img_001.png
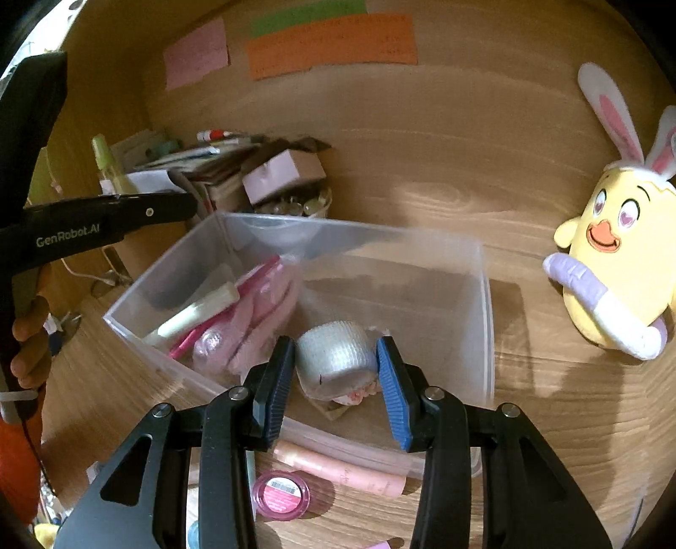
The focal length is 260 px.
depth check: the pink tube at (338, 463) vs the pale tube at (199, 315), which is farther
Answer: the pale tube
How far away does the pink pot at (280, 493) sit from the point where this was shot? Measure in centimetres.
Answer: 11.5 centimetres
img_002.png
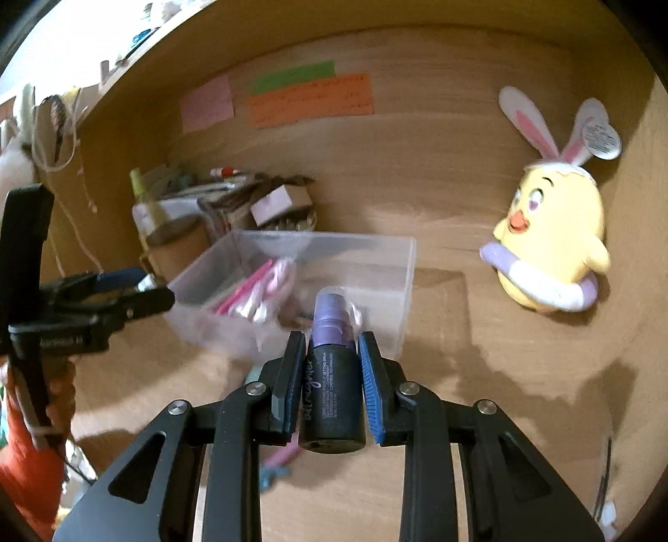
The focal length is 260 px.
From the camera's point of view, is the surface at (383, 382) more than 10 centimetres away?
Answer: no
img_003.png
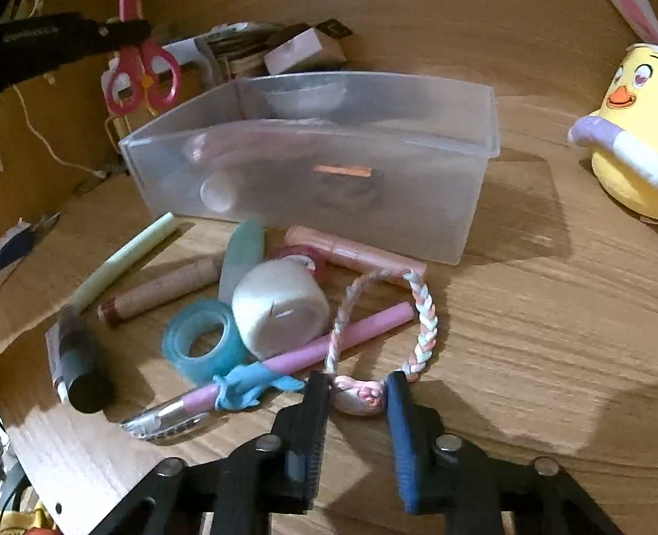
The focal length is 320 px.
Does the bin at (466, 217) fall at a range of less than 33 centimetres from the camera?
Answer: yes
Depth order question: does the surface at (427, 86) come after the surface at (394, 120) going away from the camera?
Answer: no
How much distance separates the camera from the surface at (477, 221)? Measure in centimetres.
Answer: 20.0 centimetres
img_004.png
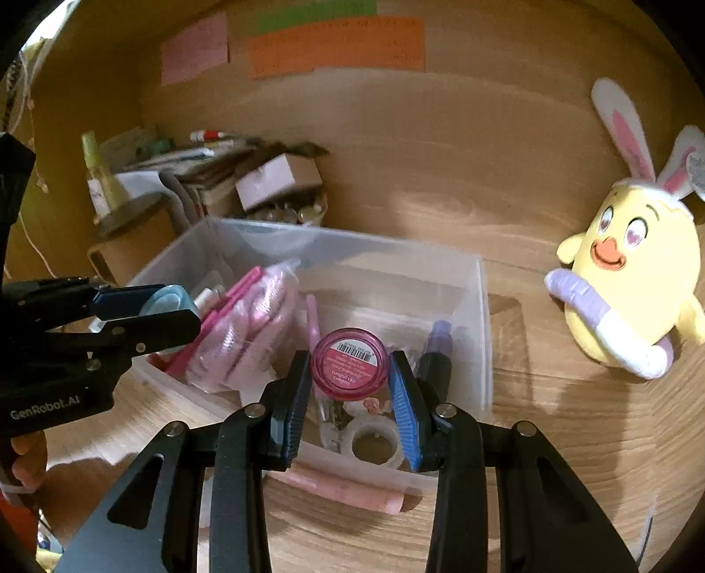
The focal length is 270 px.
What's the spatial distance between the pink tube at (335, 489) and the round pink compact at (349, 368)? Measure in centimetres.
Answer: 7.9 centimetres
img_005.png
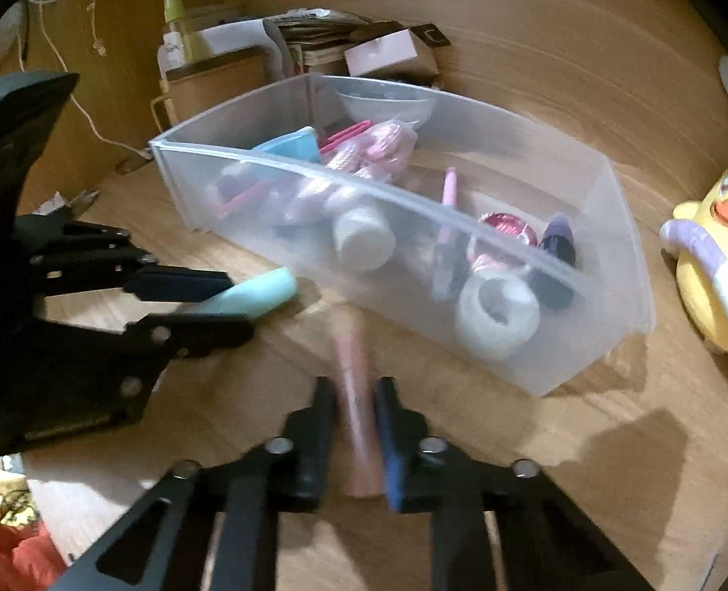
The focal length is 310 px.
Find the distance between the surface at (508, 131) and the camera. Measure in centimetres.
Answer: 17.6 centimetres
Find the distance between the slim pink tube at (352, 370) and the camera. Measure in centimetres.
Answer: 12.0 centimetres
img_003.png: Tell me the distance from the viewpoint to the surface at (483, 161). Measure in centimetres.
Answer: 12.3 centimetres
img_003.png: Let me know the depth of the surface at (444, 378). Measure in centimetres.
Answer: 12.4 centimetres
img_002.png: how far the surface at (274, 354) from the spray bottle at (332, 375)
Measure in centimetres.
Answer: 13.7 centimetres
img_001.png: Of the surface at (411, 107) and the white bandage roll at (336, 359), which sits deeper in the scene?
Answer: the surface at (411, 107)
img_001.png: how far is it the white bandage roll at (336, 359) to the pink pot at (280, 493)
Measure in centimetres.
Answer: 9.9 centimetres
